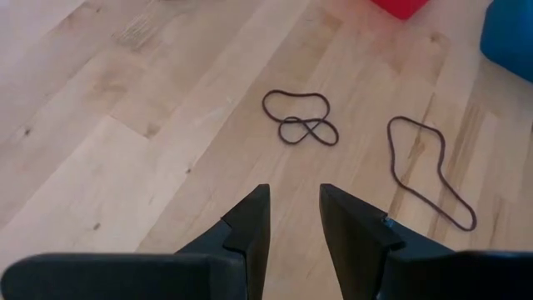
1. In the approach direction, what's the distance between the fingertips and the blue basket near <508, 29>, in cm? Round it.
27 cm.
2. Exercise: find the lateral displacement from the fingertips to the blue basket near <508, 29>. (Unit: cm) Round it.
29 cm to the right.
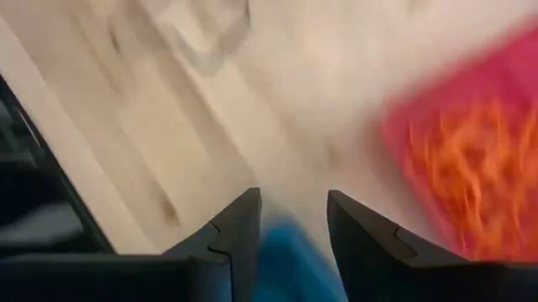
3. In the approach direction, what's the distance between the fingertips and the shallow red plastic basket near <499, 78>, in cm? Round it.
12 cm.
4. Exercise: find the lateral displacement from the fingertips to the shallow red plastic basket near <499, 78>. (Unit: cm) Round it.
17 cm to the right.
